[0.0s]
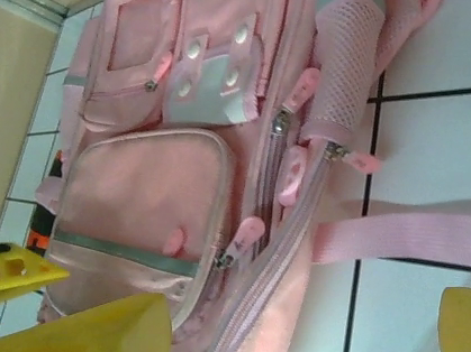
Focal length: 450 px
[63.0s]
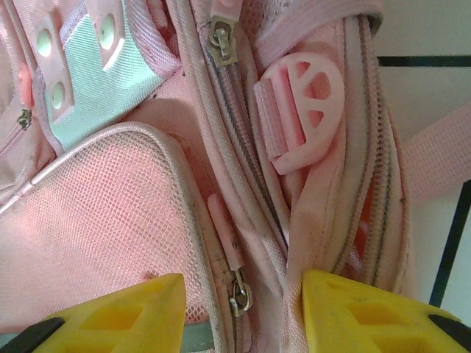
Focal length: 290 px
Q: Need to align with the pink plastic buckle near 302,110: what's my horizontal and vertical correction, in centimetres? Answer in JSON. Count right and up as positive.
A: {"right_cm": 1.9, "up_cm": 5.1}
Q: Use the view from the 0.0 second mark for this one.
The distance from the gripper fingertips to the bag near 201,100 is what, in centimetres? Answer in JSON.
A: {"answer_cm": 25.2}
